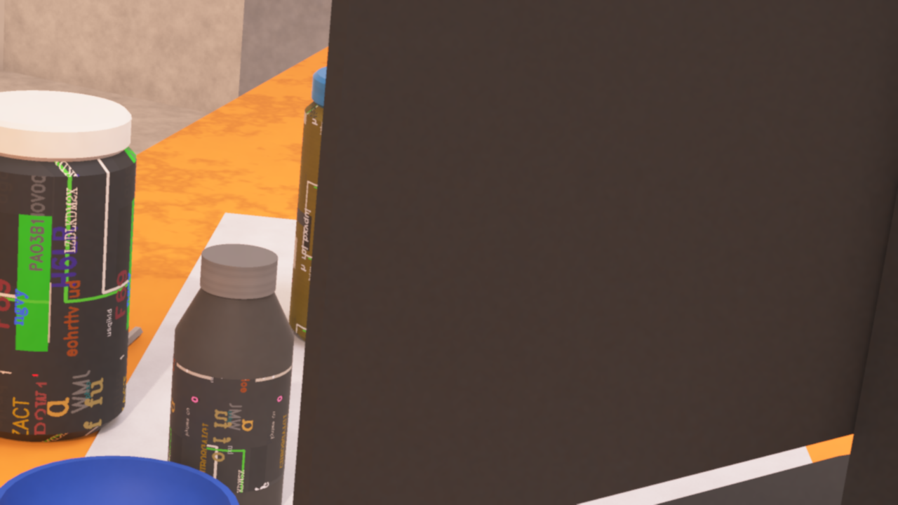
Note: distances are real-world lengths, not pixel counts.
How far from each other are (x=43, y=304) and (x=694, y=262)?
297mm

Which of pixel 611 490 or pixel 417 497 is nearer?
pixel 417 497

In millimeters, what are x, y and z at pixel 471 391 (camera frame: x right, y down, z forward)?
(7, 42, 517)

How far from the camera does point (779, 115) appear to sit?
566mm

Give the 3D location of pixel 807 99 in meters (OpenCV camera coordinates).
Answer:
(0.119, -0.051, 0.572)

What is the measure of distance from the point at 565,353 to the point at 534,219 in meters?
0.049

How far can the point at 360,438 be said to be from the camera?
496 millimetres

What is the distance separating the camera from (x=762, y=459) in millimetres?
807

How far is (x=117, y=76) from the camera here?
504.7cm

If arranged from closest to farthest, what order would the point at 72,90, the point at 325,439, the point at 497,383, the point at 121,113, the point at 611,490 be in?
the point at 325,439 < the point at 497,383 < the point at 611,490 < the point at 121,113 < the point at 72,90

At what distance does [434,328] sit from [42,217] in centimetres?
26.8

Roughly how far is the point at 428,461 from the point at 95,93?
15.315ft

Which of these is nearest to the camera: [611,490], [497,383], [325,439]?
[325,439]

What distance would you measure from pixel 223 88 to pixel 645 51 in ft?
14.629

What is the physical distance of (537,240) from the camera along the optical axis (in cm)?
51.5

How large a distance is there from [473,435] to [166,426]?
0.287 m

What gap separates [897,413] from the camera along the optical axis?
0.624m

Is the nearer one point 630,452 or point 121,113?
point 630,452

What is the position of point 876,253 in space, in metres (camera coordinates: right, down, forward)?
(0.154, 0.000, 0.620)

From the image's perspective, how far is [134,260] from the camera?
0.999 meters

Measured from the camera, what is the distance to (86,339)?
73.6cm

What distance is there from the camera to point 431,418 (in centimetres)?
51.0
